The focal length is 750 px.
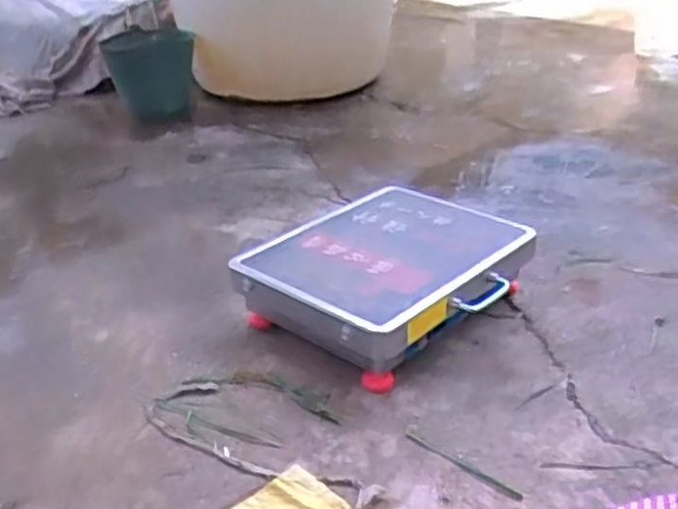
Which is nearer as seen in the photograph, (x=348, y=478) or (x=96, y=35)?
(x=348, y=478)

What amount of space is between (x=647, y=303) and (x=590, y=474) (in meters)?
0.409

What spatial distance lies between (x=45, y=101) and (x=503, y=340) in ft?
5.006

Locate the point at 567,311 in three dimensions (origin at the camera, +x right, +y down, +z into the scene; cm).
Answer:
(36.0, 9.0, 118.0)

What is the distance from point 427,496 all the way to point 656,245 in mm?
799

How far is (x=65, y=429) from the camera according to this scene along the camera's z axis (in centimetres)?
96.9

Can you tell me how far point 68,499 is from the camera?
86.0cm

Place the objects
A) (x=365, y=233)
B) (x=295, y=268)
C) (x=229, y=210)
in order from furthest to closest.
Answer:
(x=229, y=210) → (x=365, y=233) → (x=295, y=268)

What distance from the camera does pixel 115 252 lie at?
1336 millimetres

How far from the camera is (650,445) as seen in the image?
924 millimetres

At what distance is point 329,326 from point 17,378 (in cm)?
45.0

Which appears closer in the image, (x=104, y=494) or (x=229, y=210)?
(x=104, y=494)

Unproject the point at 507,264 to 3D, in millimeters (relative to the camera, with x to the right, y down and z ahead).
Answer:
(256, 15, 1138)

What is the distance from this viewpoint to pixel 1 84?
6.762 ft

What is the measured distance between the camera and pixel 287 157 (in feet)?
5.543

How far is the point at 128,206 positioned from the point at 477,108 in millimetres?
1142

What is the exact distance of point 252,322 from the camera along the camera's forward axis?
114.7cm

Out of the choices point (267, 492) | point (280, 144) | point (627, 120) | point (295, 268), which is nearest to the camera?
point (267, 492)

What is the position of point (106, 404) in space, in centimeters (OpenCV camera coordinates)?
(-31.2, 20.1, 100.2)

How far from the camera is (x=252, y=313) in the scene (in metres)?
1.142

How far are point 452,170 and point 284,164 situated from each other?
42.7 cm

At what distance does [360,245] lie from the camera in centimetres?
117.0

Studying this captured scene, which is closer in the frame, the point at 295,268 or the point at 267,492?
the point at 267,492
